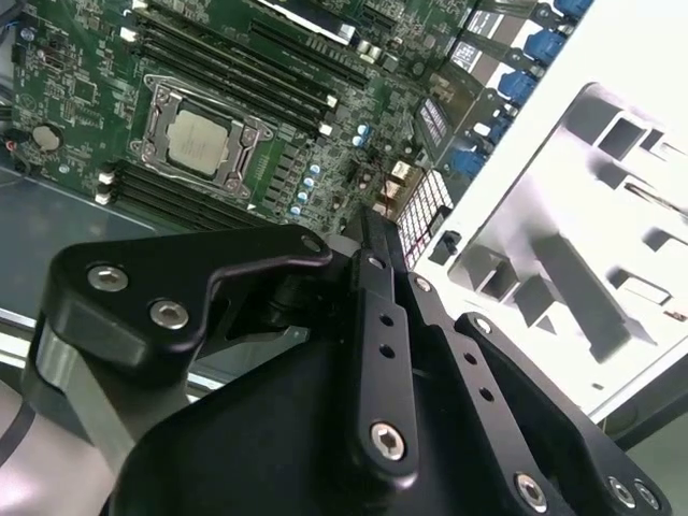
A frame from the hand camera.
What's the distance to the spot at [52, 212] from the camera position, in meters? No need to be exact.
Looks like 0.37 m.
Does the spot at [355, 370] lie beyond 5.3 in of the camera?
no
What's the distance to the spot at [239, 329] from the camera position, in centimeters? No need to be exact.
Roughly 11 cm from the viewpoint.
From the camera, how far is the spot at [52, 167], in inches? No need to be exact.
About 14 in.
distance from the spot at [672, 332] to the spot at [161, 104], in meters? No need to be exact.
Straight line: 0.55 m.
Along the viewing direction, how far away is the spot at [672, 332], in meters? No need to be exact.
0.45 m or so.
